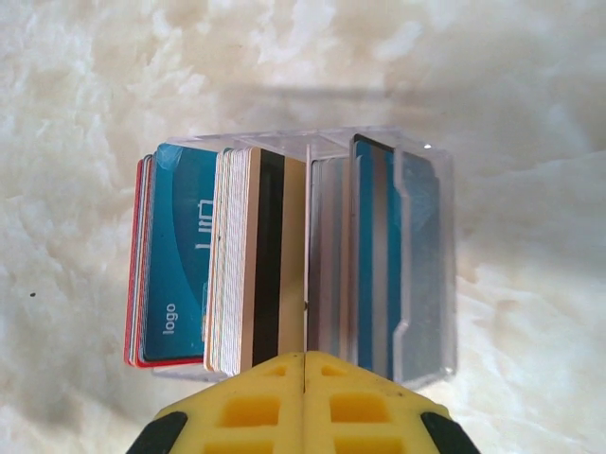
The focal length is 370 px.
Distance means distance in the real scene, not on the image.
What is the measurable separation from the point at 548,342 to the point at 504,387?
1.05 inches

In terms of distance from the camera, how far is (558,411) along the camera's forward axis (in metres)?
0.151

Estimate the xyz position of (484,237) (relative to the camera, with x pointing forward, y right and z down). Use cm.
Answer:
(16.9, 8.2, 0.3)

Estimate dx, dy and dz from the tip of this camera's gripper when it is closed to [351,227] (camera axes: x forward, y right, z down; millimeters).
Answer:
(31, 16, -37)

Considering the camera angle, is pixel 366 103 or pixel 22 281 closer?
pixel 366 103

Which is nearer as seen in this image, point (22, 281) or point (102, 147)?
point (102, 147)

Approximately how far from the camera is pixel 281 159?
0.482ft

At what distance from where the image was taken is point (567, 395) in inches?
5.92

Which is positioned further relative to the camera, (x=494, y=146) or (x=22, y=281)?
(x=22, y=281)

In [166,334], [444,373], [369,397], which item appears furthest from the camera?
[444,373]

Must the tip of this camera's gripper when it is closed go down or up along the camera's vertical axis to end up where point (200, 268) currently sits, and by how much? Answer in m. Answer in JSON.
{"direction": "up", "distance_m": 0.020}

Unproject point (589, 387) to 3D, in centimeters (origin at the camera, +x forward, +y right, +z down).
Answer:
(14.8, 11.5, 6.3)

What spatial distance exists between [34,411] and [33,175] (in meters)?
0.184

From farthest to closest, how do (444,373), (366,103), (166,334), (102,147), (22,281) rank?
(22,281), (102,147), (366,103), (444,373), (166,334)

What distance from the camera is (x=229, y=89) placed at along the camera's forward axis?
234 mm

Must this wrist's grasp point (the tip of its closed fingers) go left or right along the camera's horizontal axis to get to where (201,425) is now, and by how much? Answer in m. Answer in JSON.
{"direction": "left", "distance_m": 0.017}

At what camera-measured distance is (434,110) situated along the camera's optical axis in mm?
183

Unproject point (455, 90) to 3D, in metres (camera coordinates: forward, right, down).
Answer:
(0.180, 0.074, -0.069)

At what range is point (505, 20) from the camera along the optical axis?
0.175 meters

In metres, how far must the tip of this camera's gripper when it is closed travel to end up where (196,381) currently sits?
0.152

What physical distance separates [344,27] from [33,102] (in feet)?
0.904

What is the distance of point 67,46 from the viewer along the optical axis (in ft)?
0.996

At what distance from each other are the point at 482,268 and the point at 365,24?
143 mm

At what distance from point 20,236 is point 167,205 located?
23.4 centimetres

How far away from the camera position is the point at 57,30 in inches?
12.28

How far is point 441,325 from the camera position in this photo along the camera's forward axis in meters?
0.169

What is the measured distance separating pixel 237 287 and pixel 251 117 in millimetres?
127
